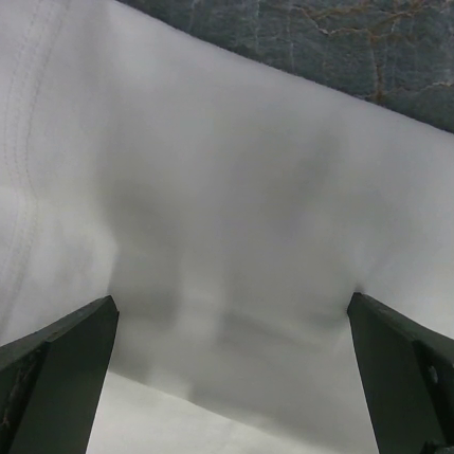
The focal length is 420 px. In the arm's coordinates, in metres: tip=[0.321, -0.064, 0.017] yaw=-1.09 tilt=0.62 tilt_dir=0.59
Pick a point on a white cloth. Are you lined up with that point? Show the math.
White cloth: at (151, 168)
Going straight down, the gripper lands at: (232, 307)
Offset right in the image ~ -0.026 m
Offset up in the image ~ 0.050 m
Image right, in the arm's axes = (cos(yaw), sin(yaw)) = (cos(-1.09), sin(-1.09)) = (0.462, -0.887)
Image up, in the arm's axes = (-sin(yaw), cos(yaw)) = (0.887, 0.462)
Move = offset right * image right + offset up * image up = -0.026 * (0.462, -0.887) + 0.050 * (0.887, 0.462) = (0.032, 0.046) m
New position = tip + move = (0.321, -0.064) + (0.032, 0.046) = (0.353, -0.018) m
Length of the move = sqrt(0.032**2 + 0.046**2) = 0.056 m
Lined up (within 0.02 m)? 0.056 >= 0.02, so no
